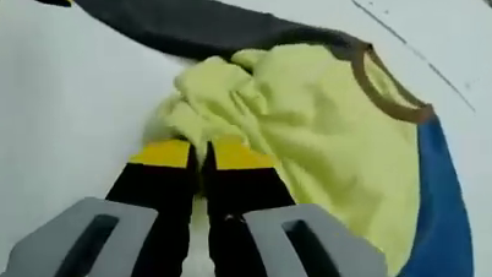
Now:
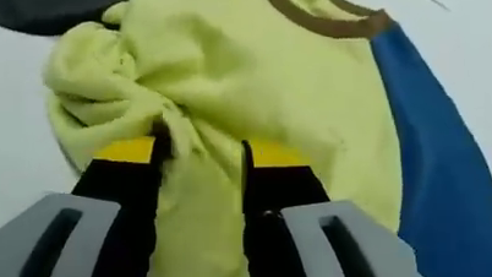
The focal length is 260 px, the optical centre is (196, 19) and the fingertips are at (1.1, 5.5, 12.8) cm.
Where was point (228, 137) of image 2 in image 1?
[310, 178]
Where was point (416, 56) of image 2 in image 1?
[444, 146]
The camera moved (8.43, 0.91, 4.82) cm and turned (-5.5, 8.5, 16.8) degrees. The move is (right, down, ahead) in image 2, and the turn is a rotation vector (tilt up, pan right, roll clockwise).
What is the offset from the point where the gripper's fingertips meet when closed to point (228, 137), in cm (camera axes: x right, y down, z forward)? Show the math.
Match in image 1: (310, 178)
Lens distortion: too large to triangulate
Depth ≈ 13.3 cm
Right of the camera ≈ 1.8 cm
Down from the camera ≈ 6.6 cm
Offset = (right, down, depth) - fingertips = (1.8, 6.6, 13.3) - (1.1, 5.5, 12.8) = (0.7, 1.1, 0.5) cm
Between the fingers? maybe
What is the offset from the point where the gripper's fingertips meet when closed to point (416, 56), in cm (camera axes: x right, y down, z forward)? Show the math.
Match in image 1: (444, 146)
Lens distortion: too large to triangulate
Depth ≈ 16.1 cm
Right of the camera ≈ 18.8 cm
Down from the camera ≈ 3.2 cm
Offset = (right, down, depth) - fingertips = (18.8, 3.2, 16.1) - (1.1, 5.5, 12.8) = (17.7, -2.3, 3.3) cm
Between the fingers? no
